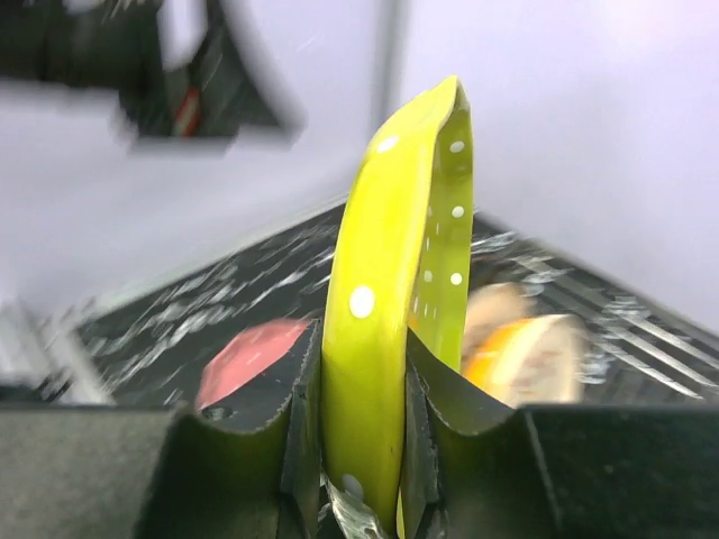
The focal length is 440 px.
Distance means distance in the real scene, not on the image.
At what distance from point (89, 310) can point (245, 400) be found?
708 mm

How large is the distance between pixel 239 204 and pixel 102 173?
0.811 ft

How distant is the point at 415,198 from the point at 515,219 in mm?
759

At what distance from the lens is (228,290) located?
27.41 inches

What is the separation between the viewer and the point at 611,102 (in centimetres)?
60.7

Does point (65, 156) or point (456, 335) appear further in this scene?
point (65, 156)

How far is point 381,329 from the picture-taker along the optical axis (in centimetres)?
10.2

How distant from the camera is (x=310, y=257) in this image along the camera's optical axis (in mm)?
769

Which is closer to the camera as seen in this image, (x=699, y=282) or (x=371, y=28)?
(x=699, y=282)

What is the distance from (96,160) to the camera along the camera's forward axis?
60.9 cm

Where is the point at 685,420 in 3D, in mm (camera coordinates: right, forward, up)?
(25, 33, -11)

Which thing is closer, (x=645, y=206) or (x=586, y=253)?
(x=645, y=206)

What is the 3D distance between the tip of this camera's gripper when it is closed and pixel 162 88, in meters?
0.219

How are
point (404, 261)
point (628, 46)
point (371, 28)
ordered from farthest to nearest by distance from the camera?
point (371, 28) → point (628, 46) → point (404, 261)

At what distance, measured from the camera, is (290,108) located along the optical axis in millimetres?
792

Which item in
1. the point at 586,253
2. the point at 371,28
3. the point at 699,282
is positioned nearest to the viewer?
the point at 699,282

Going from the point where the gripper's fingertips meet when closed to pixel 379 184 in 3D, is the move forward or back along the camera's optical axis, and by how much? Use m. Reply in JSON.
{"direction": "back", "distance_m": 0.034}

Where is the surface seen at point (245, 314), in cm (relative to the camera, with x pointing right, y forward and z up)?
(-17.8, 66.1, -6.1)

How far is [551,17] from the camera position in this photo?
61.2 centimetres

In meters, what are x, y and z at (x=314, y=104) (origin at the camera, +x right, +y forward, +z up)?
(-0.094, 0.825, 0.319)

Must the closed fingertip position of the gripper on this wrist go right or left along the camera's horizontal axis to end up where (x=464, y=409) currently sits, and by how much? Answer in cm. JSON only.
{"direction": "right", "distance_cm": 1.9}

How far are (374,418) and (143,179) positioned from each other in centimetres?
68.5

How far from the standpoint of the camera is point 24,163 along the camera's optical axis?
21.68 inches

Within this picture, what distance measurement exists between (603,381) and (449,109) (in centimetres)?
59.7

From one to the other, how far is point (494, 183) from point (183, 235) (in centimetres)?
56.9

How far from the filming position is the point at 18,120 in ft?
1.722

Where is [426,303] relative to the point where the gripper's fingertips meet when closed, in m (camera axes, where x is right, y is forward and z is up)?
(0.032, 0.062, 0.005)
